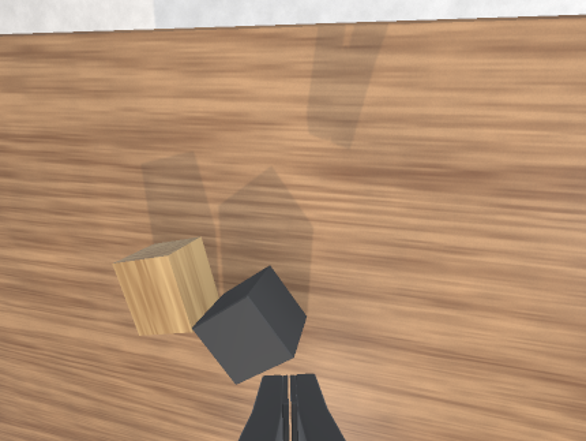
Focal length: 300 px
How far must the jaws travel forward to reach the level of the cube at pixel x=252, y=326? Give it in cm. 3.2cm
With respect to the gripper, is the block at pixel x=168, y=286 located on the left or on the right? Left
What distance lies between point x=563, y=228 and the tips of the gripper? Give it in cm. 16.0cm
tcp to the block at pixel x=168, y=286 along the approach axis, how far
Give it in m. 0.046m
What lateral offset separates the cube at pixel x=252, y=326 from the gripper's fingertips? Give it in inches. 0.8in left
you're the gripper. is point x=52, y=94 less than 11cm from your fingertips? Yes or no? No
